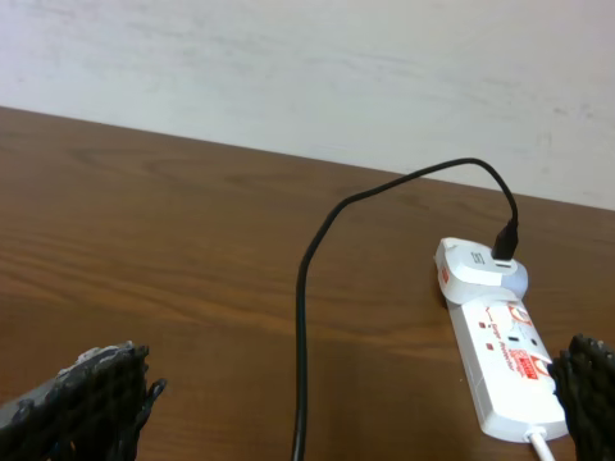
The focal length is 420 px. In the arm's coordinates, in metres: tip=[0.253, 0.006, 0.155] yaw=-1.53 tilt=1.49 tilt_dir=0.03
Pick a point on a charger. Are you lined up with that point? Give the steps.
Charger: at (303, 322)
Going straight down, the gripper lands: below the image
Gap right in the image ≈ -0.012 m
Gap up in the image ≈ 0.184 m
Image right, in the arm's axes = (cos(yaw), sin(yaw)) = (cos(-1.53), sin(-1.53)) = (0.041, -0.999)
Image up, in the arm's axes = (-sin(yaw), cos(yaw)) = (0.999, 0.041)
Move = gap right × image right + gap up × image up = -0.012 × (0.041, -0.999) + 0.184 × (0.999, 0.041) = (0.183, 0.020) m
Goal = tip + move = (0.253, 0.006) + (0.183, 0.020) = (0.436, 0.026) m
Distance to move = √(0.183² + 0.020²) = 0.184 m
Lined up (within 0.02 m)? 0.184 ≥ 0.02, so no
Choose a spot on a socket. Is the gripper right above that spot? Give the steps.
Socket: at (508, 365)
Going straight down, the gripper lands: below the image
Gap right in the image ≈ 0.137 m
Gap up in the image ≈ 0.144 m
Image right, in the arm's axes = (cos(yaw), sin(yaw)) = (cos(-1.53), sin(-1.53)) = (0.041, -0.999)
Image up, in the arm's axes = (-sin(yaw), cos(yaw)) = (0.999, 0.041)
Move = gap right × image right + gap up × image up = 0.137 × (0.041, -0.999) + 0.144 × (0.999, 0.041) = (0.149, -0.131) m
Goal = tip + move = (0.253, 0.006) + (0.149, -0.131) = (0.402, -0.125) m
Distance to move = √(0.149² + (-0.131)²) = 0.198 m
Lined up (within 0.02 m)? 0.198 ≥ 0.02, so no
